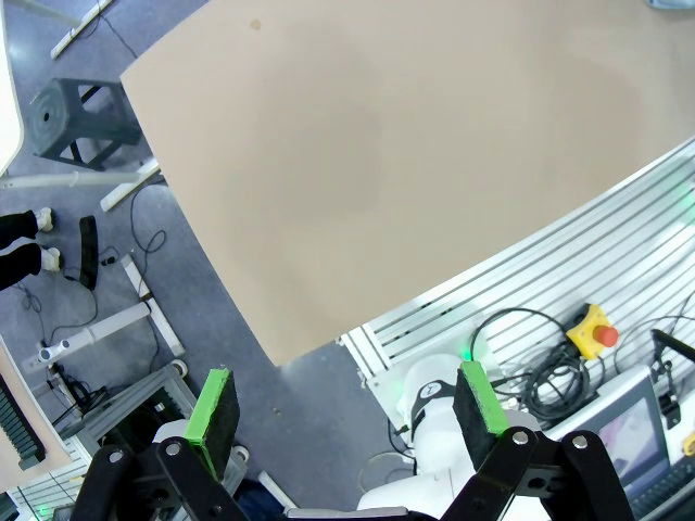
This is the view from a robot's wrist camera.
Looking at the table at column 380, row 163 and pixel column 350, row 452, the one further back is pixel column 350, row 452.
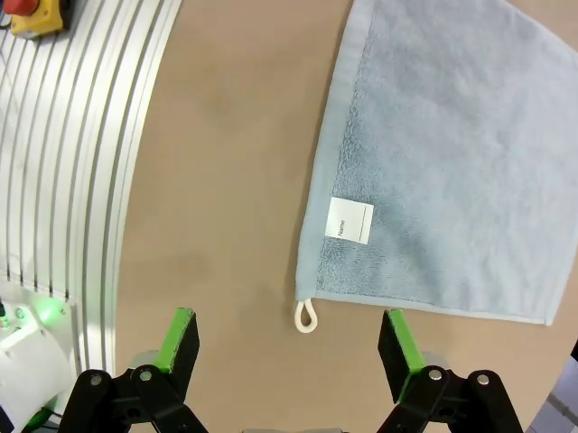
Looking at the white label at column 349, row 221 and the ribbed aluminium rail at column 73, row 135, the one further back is the ribbed aluminium rail.
